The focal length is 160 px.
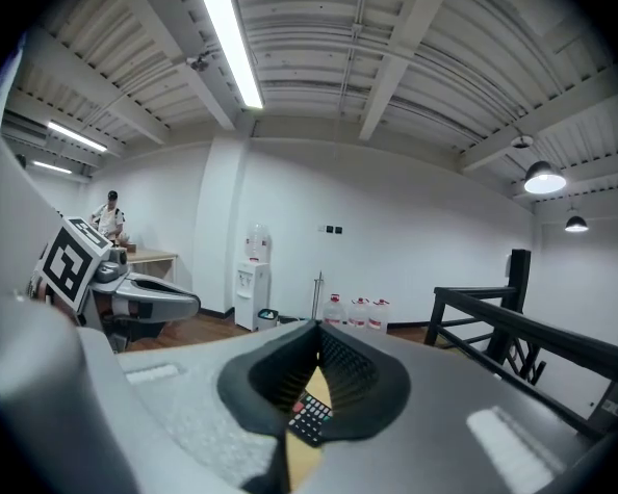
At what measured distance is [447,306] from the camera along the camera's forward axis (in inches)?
75.64

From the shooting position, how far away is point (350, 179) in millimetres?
1945

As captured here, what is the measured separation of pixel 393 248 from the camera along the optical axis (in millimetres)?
1958

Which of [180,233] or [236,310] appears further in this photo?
[180,233]

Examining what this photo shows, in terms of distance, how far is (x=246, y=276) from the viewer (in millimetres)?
1702

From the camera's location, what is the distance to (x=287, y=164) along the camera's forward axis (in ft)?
6.434

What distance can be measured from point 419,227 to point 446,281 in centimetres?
101.3

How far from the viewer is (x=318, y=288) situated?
1990 mm

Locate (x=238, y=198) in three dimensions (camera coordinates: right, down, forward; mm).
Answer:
(-939, -648, 1950)

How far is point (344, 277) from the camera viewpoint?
6.525 feet

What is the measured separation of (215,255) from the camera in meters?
1.811

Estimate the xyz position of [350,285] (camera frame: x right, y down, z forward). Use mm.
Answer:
(539, 509, 1988)

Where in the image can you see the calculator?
[310, 417]

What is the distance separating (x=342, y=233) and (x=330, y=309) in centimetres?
96.9

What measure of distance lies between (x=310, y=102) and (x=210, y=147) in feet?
5.282

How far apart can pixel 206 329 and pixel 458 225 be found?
3.841 metres
